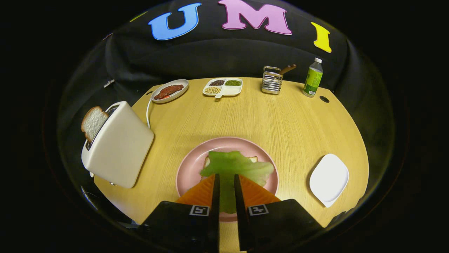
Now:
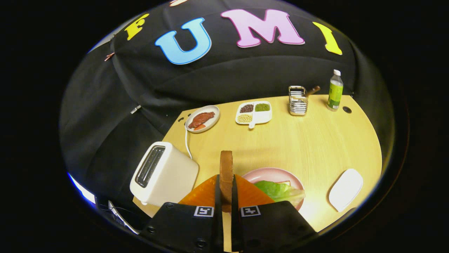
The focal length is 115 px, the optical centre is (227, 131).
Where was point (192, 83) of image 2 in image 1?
[168, 58]
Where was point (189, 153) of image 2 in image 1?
[148, 122]
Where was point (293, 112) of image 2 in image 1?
[264, 89]
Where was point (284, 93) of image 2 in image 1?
[258, 75]
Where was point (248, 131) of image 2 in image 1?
[213, 102]
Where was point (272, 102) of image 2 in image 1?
[245, 80]
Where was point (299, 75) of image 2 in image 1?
[278, 61]
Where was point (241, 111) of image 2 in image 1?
[210, 84]
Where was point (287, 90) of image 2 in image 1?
[261, 71]
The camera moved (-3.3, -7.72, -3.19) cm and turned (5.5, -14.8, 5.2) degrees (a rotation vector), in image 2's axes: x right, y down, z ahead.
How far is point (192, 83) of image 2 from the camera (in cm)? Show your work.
Same point in image 1: (168, 58)
Lens distortion: too large to triangulate
Depth by eye ~ 62.5 cm
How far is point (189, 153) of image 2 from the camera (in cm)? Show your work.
Same point in image 1: (148, 122)
Lens distortion: too large to triangulate
Depth by eye ~ 42.9 cm
